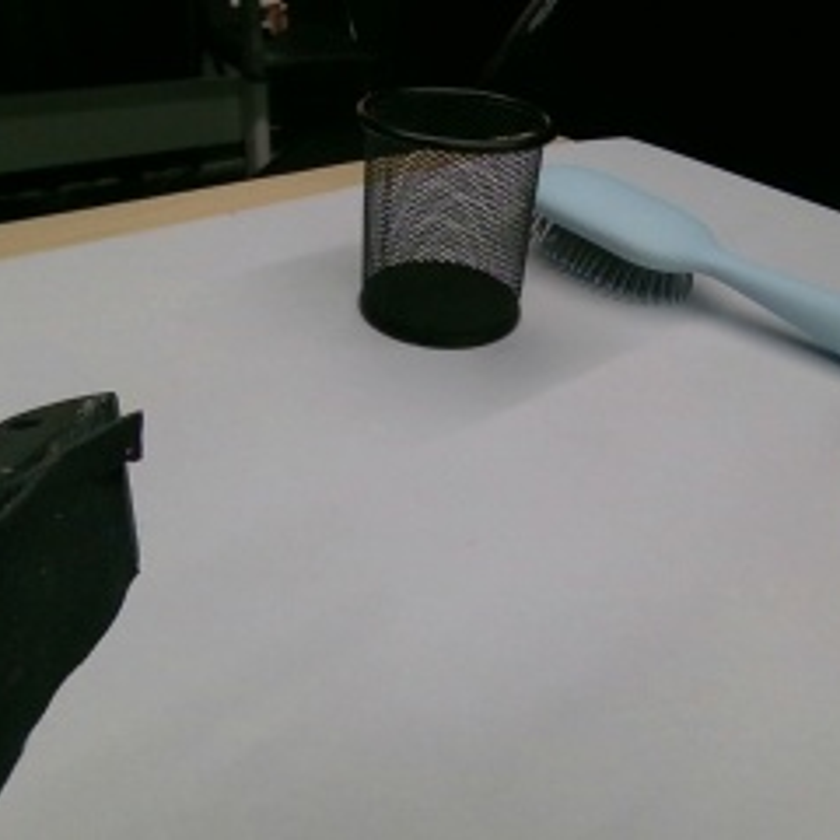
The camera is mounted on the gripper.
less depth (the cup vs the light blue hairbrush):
cup
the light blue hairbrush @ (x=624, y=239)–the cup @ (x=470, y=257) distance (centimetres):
11
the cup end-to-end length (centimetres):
12
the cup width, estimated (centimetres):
7
